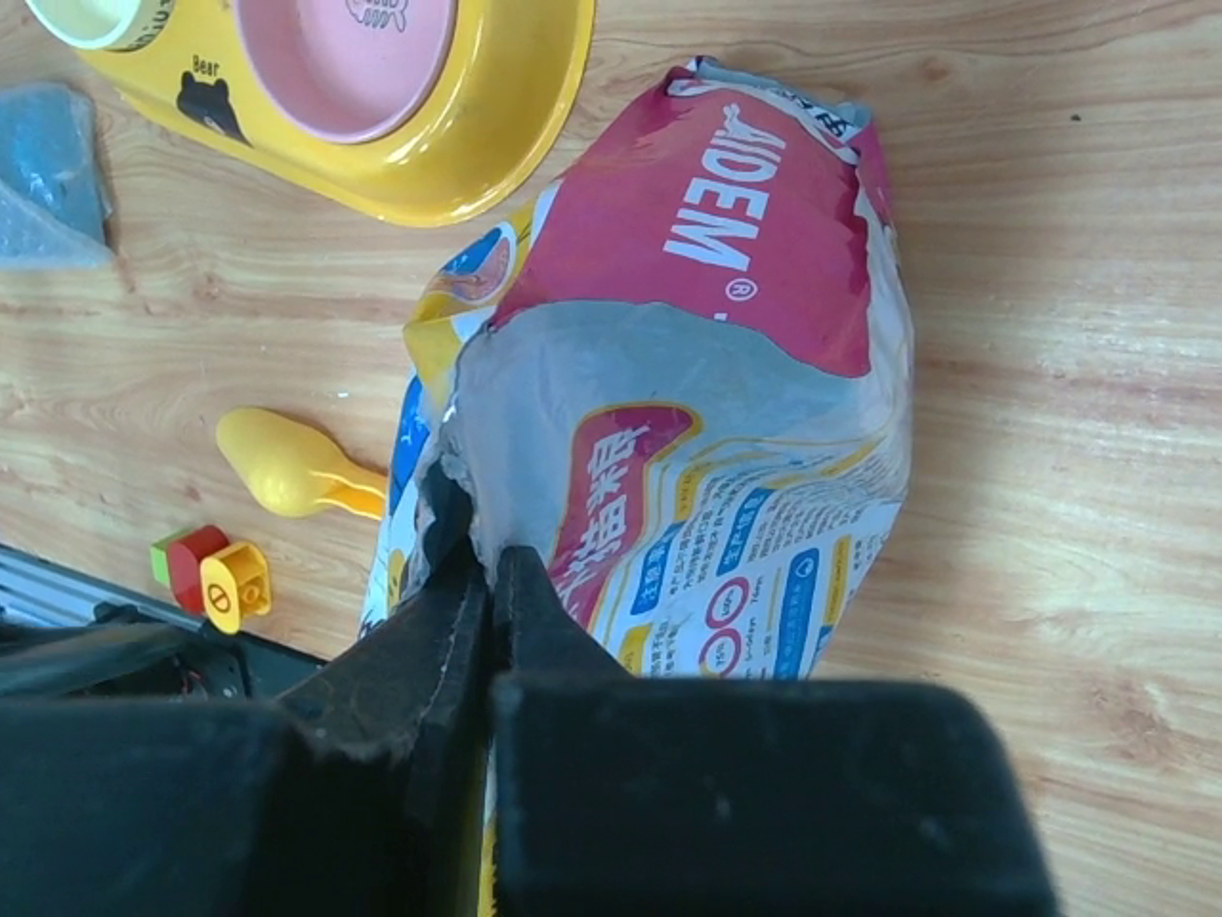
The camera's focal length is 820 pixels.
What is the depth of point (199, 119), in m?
0.446
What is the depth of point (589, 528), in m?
0.148
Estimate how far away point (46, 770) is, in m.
0.032
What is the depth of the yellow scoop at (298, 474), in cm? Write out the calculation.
Actual size ≈ 5.8 cm
Edges: (282, 514), (317, 430)
Apparent size = √((317 - 282)² + (514 - 430)²) = 91 px
Depth = focal length × actual size / apparent size = 820 × 5.8 / 91 = 52.3 cm
